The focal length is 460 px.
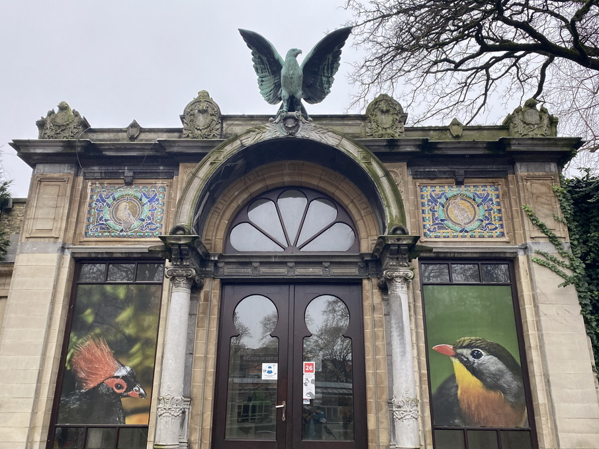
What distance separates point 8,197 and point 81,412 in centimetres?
664

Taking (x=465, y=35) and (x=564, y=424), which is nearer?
(x=564, y=424)

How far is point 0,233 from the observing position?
10675 millimetres

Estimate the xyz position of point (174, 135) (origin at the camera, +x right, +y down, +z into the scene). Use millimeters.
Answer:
(-2336, -1655, 8580)

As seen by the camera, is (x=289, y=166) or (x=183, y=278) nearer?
(x=183, y=278)

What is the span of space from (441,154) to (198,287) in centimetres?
485

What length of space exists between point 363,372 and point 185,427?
9.62 feet

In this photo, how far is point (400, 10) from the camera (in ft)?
28.8

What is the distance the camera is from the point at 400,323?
6744 mm

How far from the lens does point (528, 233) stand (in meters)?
7.84

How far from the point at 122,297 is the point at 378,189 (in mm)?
4753

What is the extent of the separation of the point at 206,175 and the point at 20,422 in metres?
4.80

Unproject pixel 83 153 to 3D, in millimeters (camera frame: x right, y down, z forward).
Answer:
(-3940, -1305, 8364)

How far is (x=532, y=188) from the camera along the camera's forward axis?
26.6 ft

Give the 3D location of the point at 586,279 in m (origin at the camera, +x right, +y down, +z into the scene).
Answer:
(4.69, 0.90, 7.57)

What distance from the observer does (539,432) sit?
700 centimetres

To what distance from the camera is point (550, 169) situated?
26.9ft

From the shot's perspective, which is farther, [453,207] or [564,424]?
[453,207]

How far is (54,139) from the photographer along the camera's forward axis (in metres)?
8.38

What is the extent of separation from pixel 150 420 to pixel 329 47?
7.02m

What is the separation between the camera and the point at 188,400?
7081 mm
